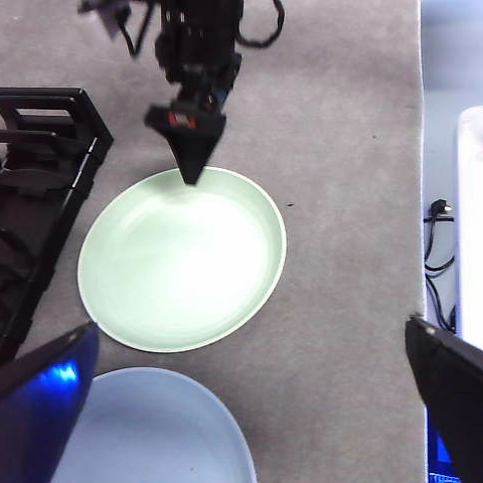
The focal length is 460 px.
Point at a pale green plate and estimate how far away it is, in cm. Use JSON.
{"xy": [181, 262], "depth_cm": 45.1}
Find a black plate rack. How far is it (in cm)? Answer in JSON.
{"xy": [34, 160], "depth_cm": 53.2}
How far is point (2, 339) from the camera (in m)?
0.414
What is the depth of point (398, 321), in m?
0.389
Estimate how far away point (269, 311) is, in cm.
41.3
